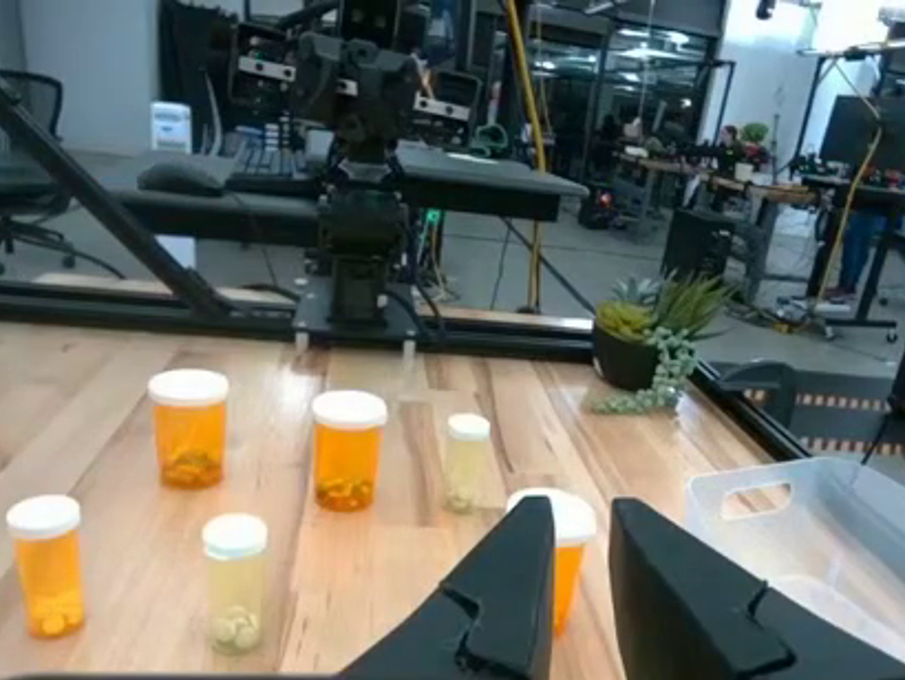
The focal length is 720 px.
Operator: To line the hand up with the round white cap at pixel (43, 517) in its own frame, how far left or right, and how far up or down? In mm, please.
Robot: Left 217 millimetres, down 97 millimetres
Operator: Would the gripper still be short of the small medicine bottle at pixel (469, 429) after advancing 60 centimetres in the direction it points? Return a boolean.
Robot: False
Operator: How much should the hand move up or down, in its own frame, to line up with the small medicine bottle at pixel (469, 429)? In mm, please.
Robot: Down 118 millimetres
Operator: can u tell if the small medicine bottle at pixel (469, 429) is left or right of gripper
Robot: Left
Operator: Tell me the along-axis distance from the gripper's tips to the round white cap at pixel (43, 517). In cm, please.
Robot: Approx. 17 centimetres
